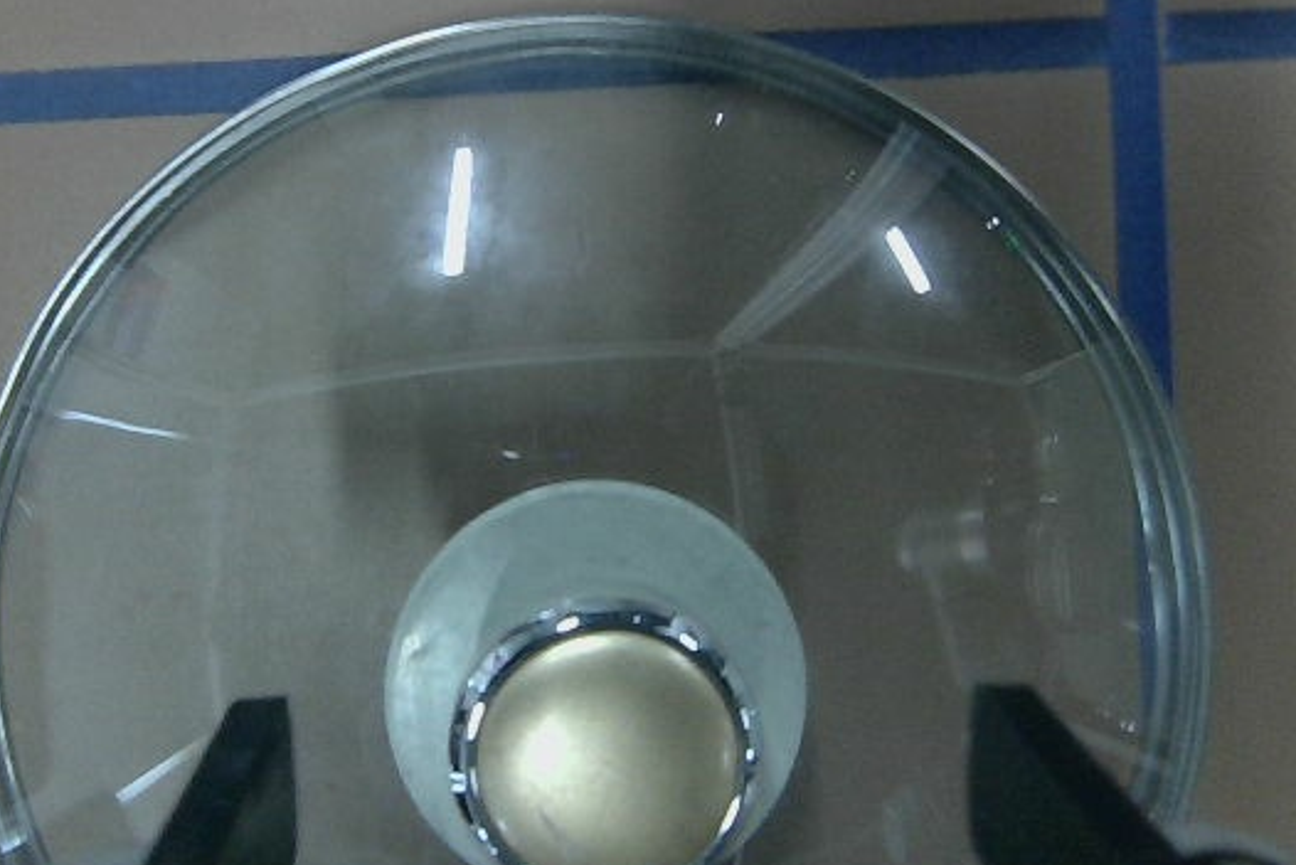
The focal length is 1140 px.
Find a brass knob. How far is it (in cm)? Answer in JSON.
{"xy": [602, 765], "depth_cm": 16.0}
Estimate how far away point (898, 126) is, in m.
0.22
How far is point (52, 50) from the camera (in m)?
0.22
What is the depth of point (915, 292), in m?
0.22
